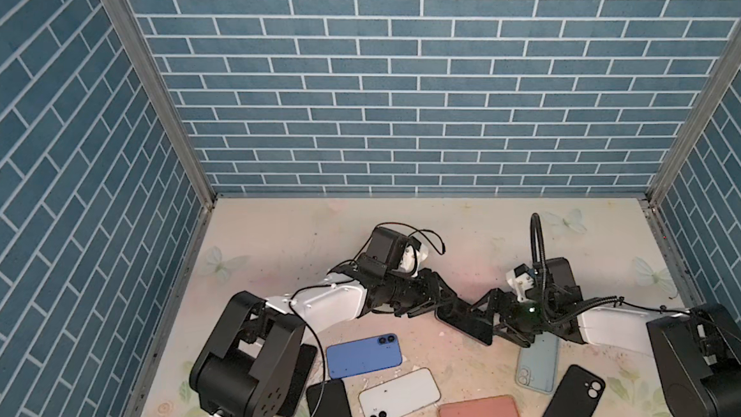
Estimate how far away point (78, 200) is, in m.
0.790
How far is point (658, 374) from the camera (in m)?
0.540
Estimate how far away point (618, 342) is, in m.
0.641
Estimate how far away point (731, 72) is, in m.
0.977
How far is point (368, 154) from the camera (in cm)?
116.9
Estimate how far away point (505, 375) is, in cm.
93.0
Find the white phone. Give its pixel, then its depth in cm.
(410, 391), 90.2 cm
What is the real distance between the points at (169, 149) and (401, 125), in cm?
54.9
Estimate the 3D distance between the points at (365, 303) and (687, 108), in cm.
88.4
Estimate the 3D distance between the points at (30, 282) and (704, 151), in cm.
131.1
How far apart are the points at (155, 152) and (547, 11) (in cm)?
87.4
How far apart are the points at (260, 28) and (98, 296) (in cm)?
58.7
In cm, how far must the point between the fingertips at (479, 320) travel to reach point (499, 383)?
12.7
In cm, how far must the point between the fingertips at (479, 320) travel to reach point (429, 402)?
19.1
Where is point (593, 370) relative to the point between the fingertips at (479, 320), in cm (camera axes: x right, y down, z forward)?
22.2, 9.4, -2.7
